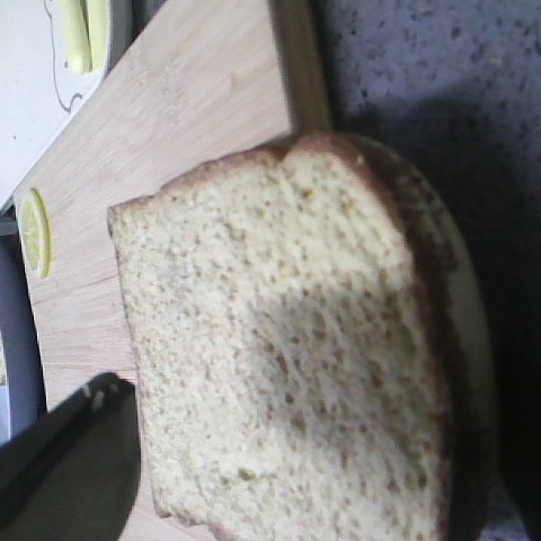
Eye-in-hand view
The lemon at pixel <30, 209> lies ahead of the gripper tips, along the gripper axis, by 25cm.
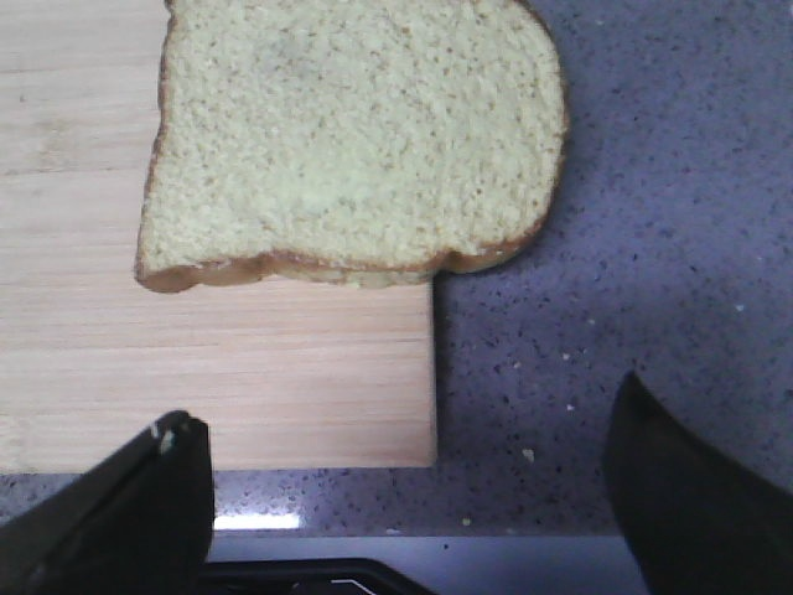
The cutting board at pixel <304, 374> lies ahead of the gripper tips, along the gripper axis, by 8cm.
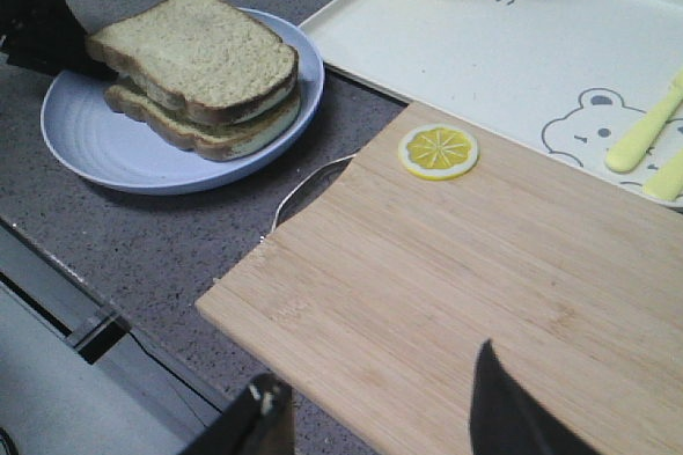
The cutting board at pixel <603, 294> lies ahead of the gripper tips, along the gripper axis, by 21cm.
